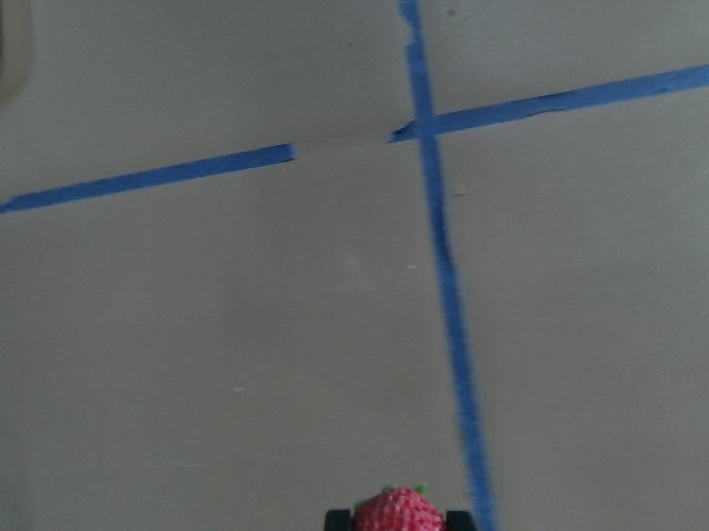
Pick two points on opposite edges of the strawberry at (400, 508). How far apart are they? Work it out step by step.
Real size ~ 2.3 cm
Endpoints: (356, 508), (435, 508)
Size in pixels = 435 - 356 = 79 px
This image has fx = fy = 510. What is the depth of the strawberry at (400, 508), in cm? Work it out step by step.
Distance from the camera = focal length * real size / size in pixels = 510 * 2.3 / 79 = 14.8 cm
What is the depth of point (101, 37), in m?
0.308
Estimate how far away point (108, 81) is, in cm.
30.4
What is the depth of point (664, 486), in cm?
22.6
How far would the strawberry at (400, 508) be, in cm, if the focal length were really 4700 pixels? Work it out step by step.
Distance from the camera = focal length * real size / size in pixels = 4700 * 2.3 / 79 = 136.8 cm
